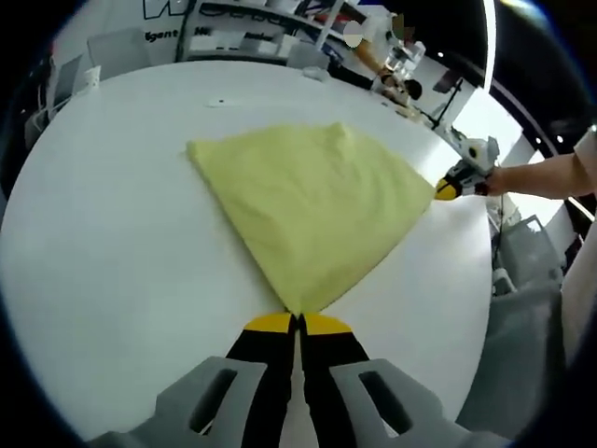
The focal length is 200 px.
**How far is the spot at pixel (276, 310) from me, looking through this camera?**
about 12 cm

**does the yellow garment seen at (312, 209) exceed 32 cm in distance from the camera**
no

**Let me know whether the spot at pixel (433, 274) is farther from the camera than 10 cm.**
yes

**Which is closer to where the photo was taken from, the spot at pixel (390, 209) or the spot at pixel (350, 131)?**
the spot at pixel (390, 209)

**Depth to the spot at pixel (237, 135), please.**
about 23 cm

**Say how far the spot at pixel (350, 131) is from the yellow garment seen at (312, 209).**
about 25 cm

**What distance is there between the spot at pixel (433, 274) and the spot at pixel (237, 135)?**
about 30 cm

